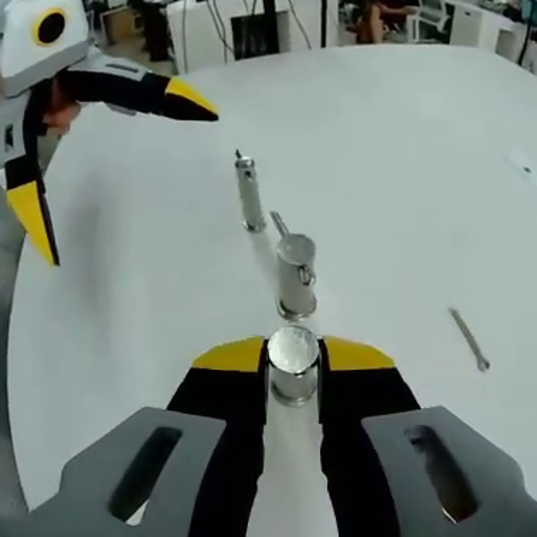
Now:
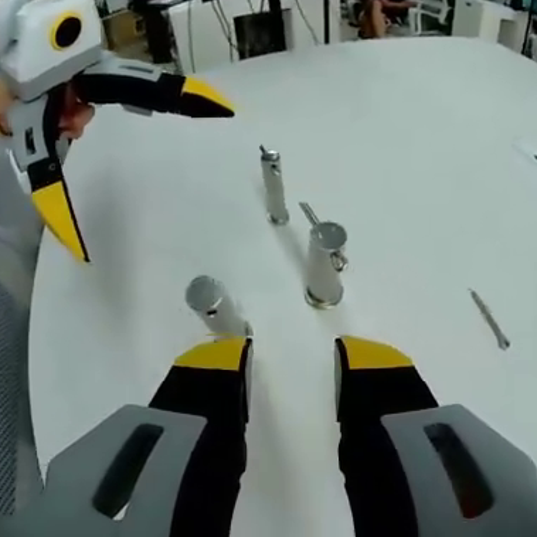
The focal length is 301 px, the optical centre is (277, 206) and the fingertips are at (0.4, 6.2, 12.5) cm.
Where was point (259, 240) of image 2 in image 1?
[236, 247]
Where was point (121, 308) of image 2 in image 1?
[98, 311]
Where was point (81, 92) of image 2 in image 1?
[66, 89]
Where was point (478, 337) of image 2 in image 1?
[457, 355]
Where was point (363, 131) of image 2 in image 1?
[348, 138]
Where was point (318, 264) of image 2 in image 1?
[286, 276]
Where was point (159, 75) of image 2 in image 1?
[143, 75]
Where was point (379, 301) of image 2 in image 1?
[353, 314]
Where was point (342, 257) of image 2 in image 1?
[309, 271]
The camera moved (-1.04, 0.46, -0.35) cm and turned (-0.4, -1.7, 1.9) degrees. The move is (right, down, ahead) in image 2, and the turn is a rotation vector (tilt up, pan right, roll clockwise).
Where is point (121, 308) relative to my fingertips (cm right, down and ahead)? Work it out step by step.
In image 1: (98, 311)
Lens distortion: too large to triangulate
Depth by eye ≈ 19.8 cm
Right of the camera ≈ -12.0 cm
Down from the camera ≈ 7.8 cm
Offset = (right, down, depth) - fingertips = (-12.0, 7.8, 19.8) - (0.4, 6.2, 12.5) = (-12.4, 1.6, 7.3) cm
Would the fingertips close on that exact spot? no
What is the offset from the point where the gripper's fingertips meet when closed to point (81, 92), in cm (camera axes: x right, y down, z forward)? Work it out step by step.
In image 1: (66, 89)
Lens distortion: too large to triangulate
Depth by eye ≈ 18.9 cm
Right of the camera ≈ -15.6 cm
Down from the camera ≈ -9.0 cm
Offset = (right, down, depth) - fingertips = (-15.6, -9.0, 18.9) - (0.4, 6.2, 12.5) = (-16.0, -15.2, 6.4) cm
Would the fingertips close on that exact spot? no
